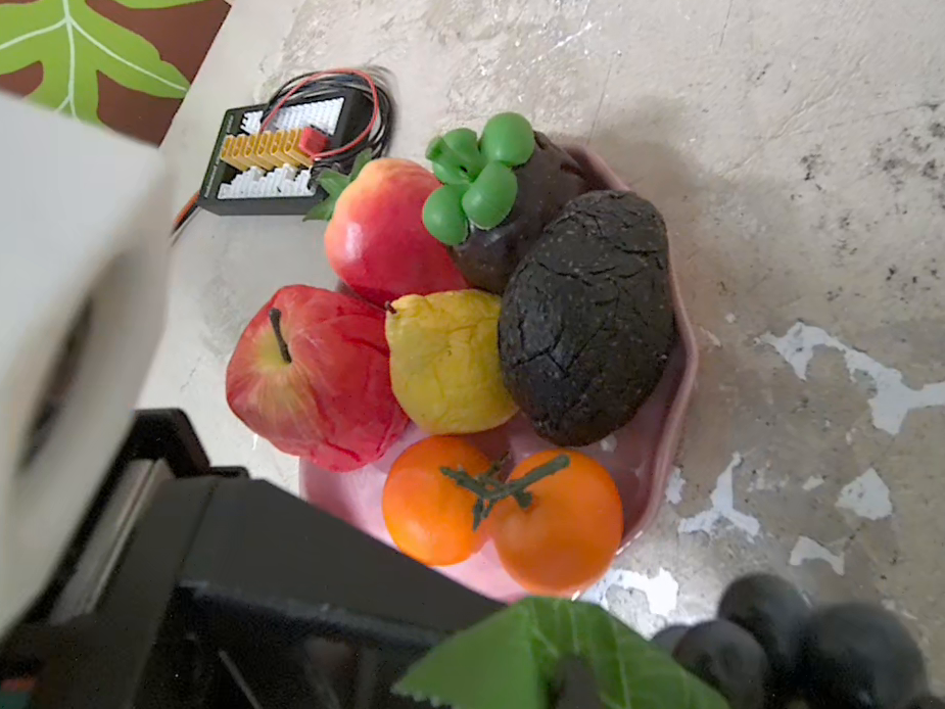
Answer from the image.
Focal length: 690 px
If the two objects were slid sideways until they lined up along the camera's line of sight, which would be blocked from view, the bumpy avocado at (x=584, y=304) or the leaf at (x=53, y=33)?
The leaf

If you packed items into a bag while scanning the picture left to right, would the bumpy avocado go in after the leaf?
Yes

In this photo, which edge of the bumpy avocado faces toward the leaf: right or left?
Left

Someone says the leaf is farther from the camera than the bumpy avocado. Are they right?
Yes

